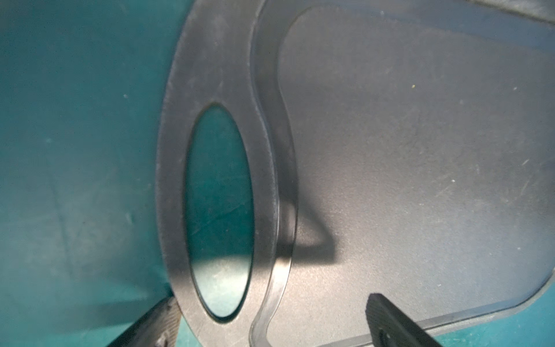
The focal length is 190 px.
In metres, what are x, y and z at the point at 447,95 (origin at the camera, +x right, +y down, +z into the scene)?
(0.084, -0.040, 0.094)

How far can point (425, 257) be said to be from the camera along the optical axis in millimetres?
128

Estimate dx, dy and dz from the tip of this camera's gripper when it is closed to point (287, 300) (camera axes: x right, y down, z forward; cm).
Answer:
(0.7, 1.2, 1.6)

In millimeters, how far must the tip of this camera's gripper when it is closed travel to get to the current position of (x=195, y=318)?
44

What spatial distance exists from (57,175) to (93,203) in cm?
1.4

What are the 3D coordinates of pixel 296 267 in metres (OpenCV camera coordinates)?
(0.012, 0.043, 0.105)

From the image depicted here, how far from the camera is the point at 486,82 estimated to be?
0.097 meters

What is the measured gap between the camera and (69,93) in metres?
0.062

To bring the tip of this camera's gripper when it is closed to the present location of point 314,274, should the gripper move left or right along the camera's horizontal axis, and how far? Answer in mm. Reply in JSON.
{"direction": "right", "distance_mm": 22}

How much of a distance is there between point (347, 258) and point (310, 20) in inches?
4.27

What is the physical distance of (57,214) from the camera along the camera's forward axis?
0.236ft

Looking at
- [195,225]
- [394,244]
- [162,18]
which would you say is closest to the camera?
[162,18]

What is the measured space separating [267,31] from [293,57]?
0.041ft

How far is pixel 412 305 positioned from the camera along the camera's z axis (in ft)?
0.464

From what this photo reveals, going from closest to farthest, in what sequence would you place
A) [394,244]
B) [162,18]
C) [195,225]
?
[162,18] → [195,225] → [394,244]

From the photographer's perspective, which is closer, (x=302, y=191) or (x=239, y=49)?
(x=239, y=49)

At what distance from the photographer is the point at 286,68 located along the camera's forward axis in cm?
7.4

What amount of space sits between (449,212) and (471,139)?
4.2cm

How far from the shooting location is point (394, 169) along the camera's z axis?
10.0cm

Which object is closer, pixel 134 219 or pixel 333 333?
pixel 134 219

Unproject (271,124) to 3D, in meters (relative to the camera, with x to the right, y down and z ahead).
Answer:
(-0.001, -0.023, 0.079)

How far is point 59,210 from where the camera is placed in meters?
0.072

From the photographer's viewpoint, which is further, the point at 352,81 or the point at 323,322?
the point at 323,322

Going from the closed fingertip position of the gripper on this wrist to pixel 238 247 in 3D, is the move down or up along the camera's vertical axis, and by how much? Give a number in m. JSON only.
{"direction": "up", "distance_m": 0.022}

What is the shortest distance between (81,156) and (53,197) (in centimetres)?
1.8

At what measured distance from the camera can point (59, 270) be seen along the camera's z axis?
0.078m
